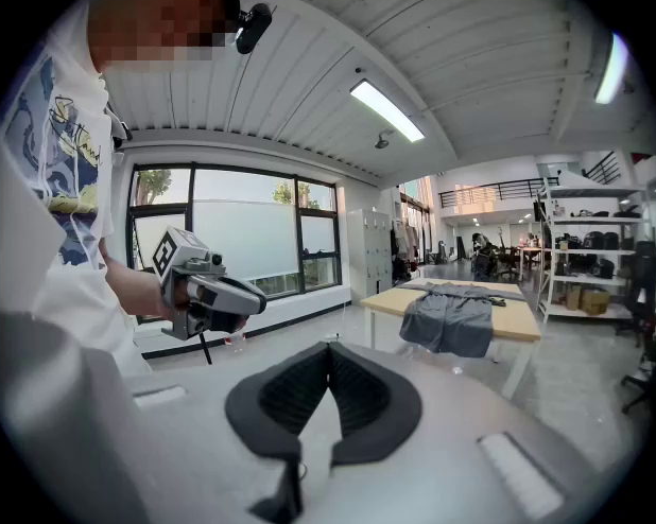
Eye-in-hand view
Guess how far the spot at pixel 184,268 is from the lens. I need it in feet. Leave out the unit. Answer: 0.6
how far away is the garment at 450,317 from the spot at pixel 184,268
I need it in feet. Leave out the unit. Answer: 3.1
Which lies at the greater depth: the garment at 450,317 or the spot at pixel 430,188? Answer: spot at pixel 430,188
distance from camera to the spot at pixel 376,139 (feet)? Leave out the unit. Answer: 7.0
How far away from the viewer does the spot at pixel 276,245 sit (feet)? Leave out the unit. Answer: 8.4
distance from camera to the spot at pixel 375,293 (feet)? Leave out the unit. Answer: 9.7
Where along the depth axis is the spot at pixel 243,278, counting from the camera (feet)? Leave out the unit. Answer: 7.4
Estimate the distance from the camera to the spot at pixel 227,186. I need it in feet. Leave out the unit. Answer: 6.8
